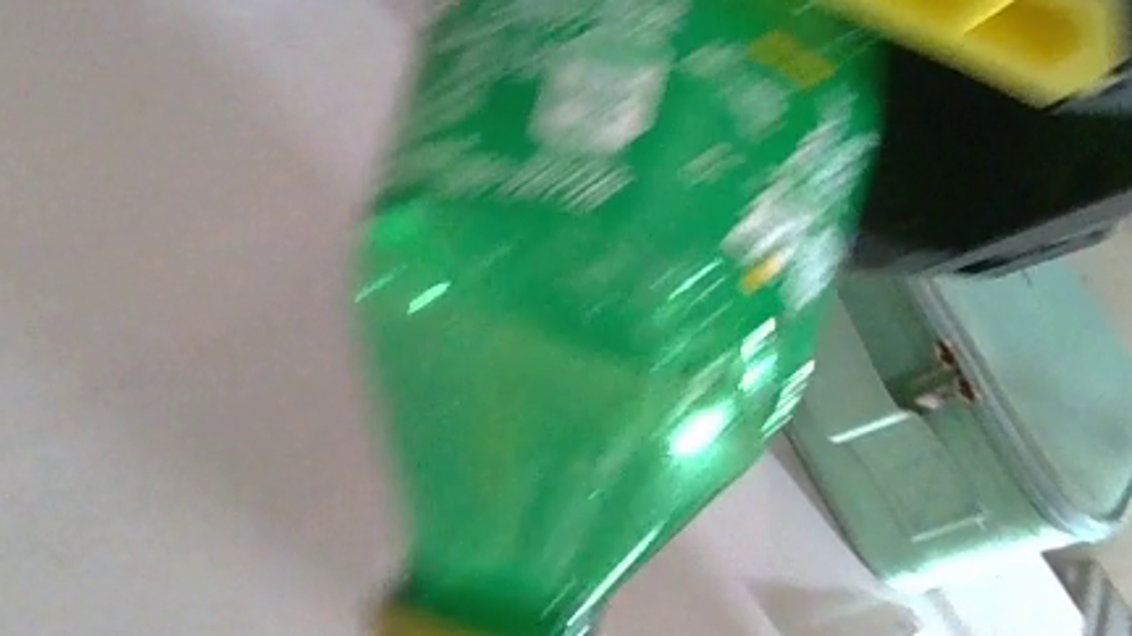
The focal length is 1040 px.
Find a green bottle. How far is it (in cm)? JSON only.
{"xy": [608, 232], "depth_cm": 11.0}
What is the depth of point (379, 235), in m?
0.12
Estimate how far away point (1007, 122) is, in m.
0.16
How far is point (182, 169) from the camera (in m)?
0.31
